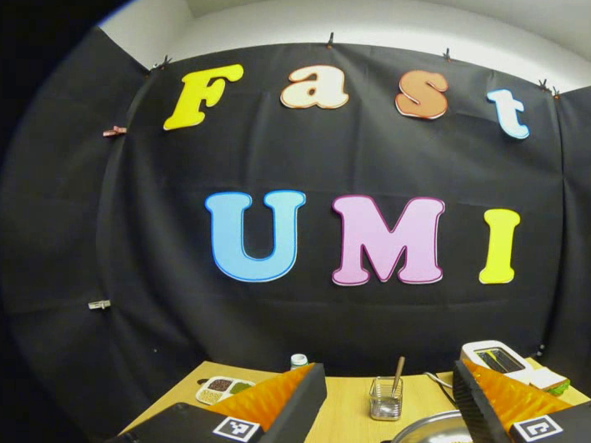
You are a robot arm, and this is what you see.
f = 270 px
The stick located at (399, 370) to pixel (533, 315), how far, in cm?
63.1 centimetres
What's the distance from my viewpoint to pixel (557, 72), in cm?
66.5 centimetres
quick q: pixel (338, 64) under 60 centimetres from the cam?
no
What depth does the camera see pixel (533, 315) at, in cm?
63.4 centimetres
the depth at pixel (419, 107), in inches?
30.3 inches
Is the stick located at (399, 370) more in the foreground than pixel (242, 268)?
yes
